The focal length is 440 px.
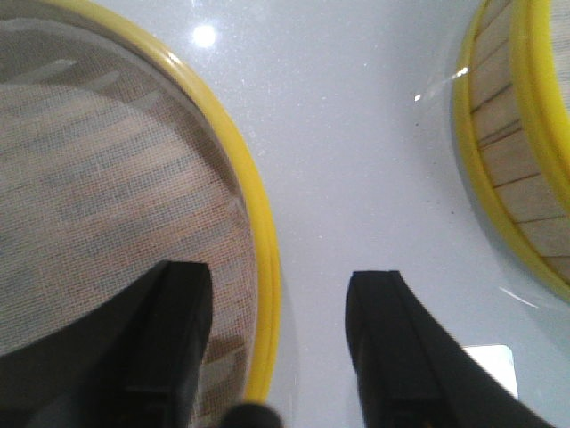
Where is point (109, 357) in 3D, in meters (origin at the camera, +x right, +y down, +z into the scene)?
(-0.030, 0.027, 0.074)

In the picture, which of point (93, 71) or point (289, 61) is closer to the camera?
point (93, 71)

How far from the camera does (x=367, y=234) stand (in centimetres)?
20.8

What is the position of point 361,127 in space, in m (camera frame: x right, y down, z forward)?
(0.037, -0.033, 0.217)

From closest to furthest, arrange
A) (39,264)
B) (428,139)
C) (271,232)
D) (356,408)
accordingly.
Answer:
(271,232) < (39,264) < (356,408) < (428,139)

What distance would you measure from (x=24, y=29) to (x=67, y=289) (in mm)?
103

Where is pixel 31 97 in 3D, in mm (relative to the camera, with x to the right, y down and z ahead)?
(-104, -39, 180)

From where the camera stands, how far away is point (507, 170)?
0.185 metres

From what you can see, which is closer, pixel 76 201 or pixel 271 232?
pixel 271 232

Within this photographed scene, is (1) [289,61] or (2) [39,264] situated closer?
(2) [39,264]

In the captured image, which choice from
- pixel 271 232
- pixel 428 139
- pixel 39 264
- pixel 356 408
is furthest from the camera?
pixel 428 139

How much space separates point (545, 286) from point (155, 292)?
7.45 inches

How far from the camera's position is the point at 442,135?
8.58 inches

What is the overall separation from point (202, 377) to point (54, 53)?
0.141 metres

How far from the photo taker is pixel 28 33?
0.571 ft

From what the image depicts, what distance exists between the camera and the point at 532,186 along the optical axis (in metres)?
0.173

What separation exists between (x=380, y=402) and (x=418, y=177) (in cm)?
15.2

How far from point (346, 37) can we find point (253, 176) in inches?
4.63

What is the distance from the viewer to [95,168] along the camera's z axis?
0.178 metres

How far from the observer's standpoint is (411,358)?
0.080 metres

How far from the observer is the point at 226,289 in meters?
0.170

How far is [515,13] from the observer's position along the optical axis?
173mm

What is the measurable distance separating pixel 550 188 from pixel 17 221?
203 millimetres
